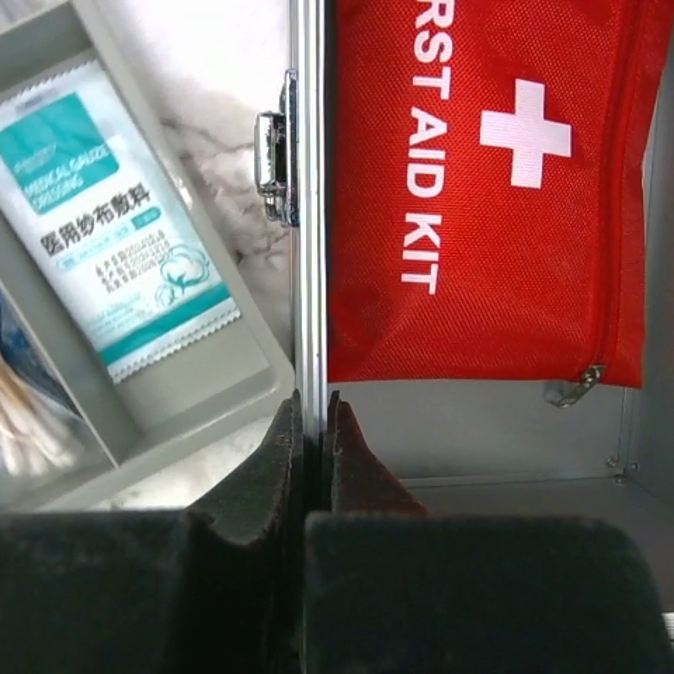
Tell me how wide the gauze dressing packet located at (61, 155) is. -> Around 61mm, I'd say.
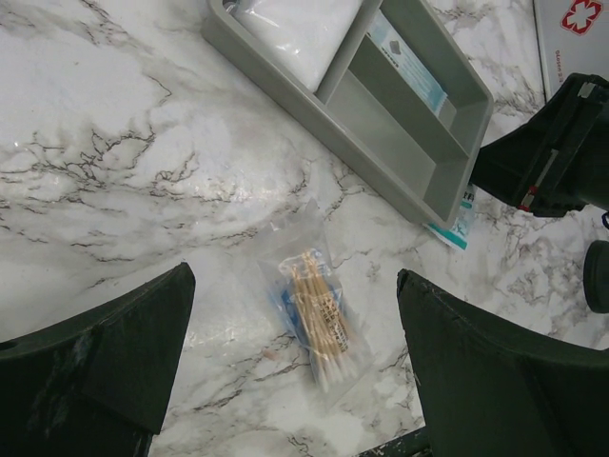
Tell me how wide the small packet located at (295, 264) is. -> Around 45mm, I'd say.
